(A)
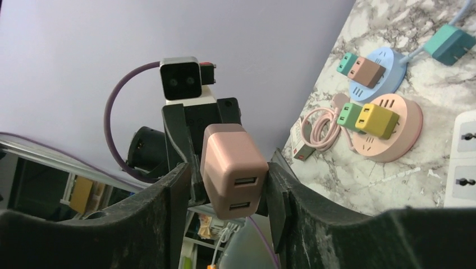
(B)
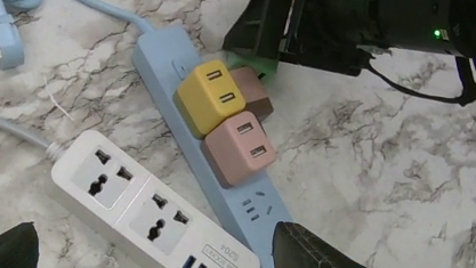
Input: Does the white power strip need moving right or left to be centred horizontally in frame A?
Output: left
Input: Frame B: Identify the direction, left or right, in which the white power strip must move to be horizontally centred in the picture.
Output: right
